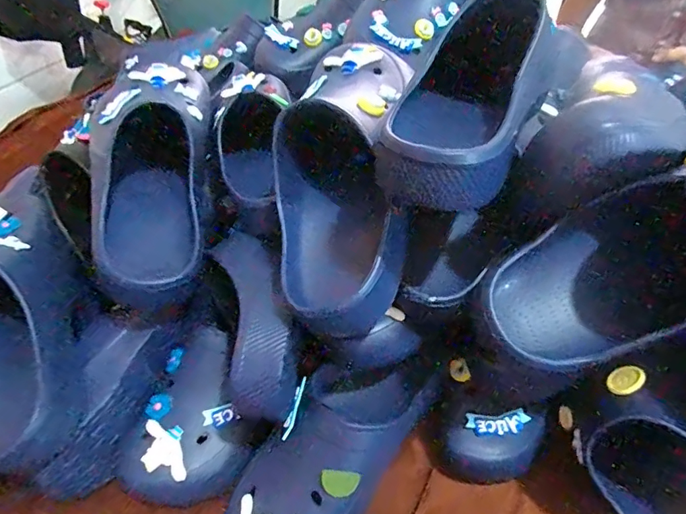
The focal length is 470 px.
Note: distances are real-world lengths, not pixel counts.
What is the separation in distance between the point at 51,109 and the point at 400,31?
85.9 centimetres

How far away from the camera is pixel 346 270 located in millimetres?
427

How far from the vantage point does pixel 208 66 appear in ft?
2.610

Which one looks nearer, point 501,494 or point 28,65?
point 501,494

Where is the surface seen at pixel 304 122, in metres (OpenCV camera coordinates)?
(-0.032, -0.113, 0.394)

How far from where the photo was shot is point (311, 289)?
43.4 cm

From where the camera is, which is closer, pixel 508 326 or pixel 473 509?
pixel 508 326

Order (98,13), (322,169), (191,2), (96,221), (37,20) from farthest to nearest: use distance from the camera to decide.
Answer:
(98,13), (37,20), (191,2), (96,221), (322,169)

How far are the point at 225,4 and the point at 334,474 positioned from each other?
141.6 cm

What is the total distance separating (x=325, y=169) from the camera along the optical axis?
41.0 centimetres

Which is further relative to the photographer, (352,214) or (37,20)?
(37,20)

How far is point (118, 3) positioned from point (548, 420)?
94.28 inches

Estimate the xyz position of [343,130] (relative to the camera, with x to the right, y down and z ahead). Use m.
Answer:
(0.001, -0.108, 0.397)

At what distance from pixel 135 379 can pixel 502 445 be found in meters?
0.366

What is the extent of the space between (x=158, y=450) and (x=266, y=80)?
0.446m

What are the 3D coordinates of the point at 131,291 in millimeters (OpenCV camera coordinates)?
(-213, 35, 482)

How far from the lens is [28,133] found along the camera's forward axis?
39.56 inches

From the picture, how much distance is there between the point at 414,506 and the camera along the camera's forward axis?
1.451ft

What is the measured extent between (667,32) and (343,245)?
0.976 m

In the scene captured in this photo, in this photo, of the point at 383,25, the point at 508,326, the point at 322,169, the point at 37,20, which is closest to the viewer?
the point at 508,326

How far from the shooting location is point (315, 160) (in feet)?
1.343

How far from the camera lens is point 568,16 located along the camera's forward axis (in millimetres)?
1113

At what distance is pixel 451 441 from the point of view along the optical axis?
458 mm
